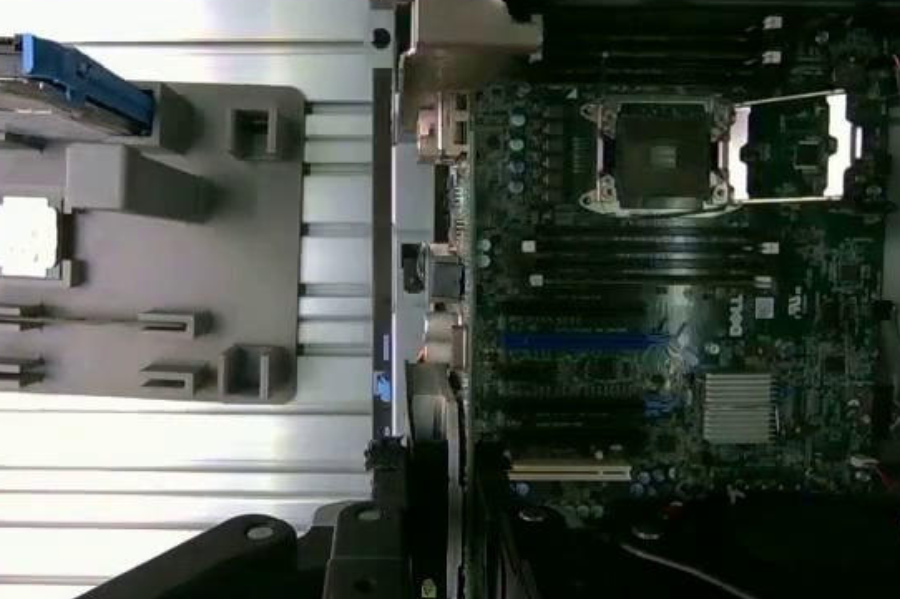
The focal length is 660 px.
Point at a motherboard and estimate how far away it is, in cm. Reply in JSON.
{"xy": [671, 234], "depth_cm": 40.8}
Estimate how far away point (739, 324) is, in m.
0.41
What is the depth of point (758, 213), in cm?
40.7
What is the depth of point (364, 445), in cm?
43.2
